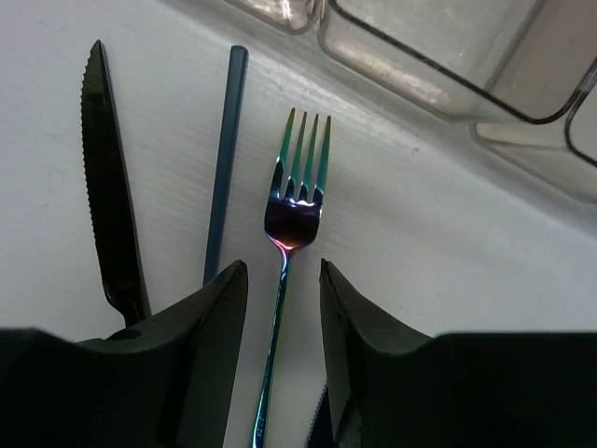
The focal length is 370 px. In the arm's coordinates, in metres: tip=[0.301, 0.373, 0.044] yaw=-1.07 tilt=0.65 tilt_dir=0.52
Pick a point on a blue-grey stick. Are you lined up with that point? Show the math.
Blue-grey stick: pixel (239, 55)
Going straight down, the gripper lands at: (286, 253)
Offset right in the image ≈ -0.019 m
Offset up in the image ≈ 0.086 m
Image right, in the arm's axes = (cos(yaw), sin(yaw)) = (cos(-1.07), sin(-1.07)) = (0.480, -0.877)
Image up, in the arm's axes = (-sin(yaw), cos(yaw)) = (0.877, 0.480)
Move = offset right × image right + offset up × image up = -0.019 × (0.480, -0.877) + 0.086 × (0.877, 0.480) = (0.066, 0.058) m
Goal = tip + move = (0.301, 0.373) + (0.066, 0.058) = (0.367, 0.431) m
Length of the move = √(0.066² + 0.058²) = 0.088 m
Lined up (within 0.02 m)? 0.088 ≥ 0.02, so no
